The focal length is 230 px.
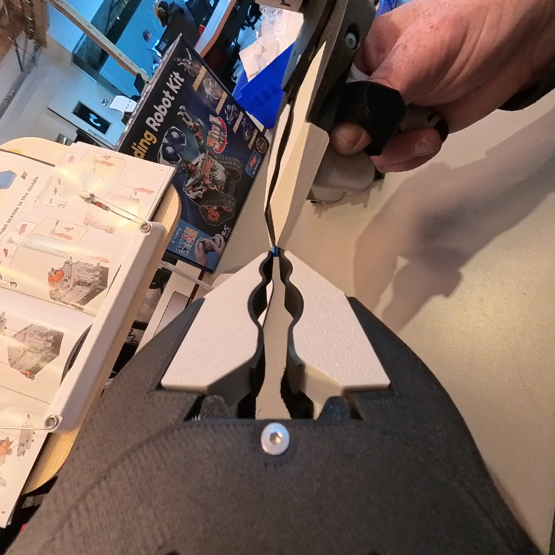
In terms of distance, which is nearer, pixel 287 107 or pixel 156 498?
pixel 156 498

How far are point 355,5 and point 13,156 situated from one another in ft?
1.261

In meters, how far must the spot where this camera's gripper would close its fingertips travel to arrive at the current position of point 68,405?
0.227

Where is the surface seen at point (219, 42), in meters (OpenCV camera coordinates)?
(-0.476, -1.942, 1.923)

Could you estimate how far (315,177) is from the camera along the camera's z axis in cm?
13.2

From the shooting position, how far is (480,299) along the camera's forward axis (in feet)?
0.594

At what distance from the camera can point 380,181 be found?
28.5cm

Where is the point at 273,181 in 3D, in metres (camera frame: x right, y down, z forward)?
(-0.003, -0.060, 0.147)

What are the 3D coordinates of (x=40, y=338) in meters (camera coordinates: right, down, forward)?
(-0.214, 0.055, 0.211)

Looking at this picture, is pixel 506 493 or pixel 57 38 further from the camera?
pixel 57 38

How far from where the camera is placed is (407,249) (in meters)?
0.233

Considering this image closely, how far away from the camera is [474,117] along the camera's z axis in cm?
15.6

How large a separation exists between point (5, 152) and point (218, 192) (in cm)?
27.2

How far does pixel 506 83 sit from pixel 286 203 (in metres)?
0.153

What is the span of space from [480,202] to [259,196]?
0.353 metres

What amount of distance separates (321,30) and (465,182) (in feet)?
0.618

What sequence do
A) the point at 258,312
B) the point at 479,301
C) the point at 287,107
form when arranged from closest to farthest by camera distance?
the point at 258,312 → the point at 287,107 → the point at 479,301

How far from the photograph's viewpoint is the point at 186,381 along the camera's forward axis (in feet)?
0.211

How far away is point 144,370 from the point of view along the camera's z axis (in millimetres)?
67

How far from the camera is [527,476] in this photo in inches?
5.40

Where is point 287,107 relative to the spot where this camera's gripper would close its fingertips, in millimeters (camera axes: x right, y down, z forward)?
(7, -97, 2)

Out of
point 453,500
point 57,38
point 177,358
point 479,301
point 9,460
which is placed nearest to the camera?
point 453,500

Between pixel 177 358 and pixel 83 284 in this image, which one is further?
pixel 83 284

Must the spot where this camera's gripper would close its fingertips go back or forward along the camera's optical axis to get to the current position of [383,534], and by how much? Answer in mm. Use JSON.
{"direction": "back", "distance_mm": 114}

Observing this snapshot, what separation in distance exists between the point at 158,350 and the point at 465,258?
23.7cm

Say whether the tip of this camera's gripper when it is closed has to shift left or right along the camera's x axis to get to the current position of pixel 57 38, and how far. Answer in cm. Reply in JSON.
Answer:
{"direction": "left", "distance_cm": 465.9}

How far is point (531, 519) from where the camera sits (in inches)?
5.16
